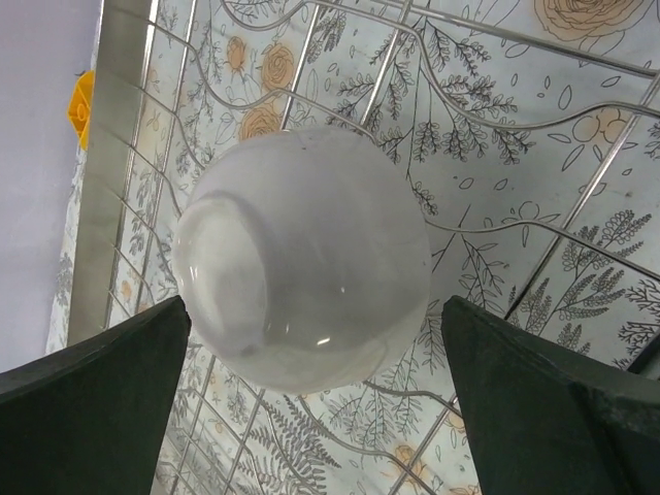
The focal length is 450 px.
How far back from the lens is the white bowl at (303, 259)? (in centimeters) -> around 13.5 cm
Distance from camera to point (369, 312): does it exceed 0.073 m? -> yes
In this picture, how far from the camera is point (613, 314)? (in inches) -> around 6.8 in
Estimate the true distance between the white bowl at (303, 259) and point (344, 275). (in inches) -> around 0.6 in
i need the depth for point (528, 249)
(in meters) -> around 0.188 m
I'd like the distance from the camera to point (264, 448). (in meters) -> around 0.317 m
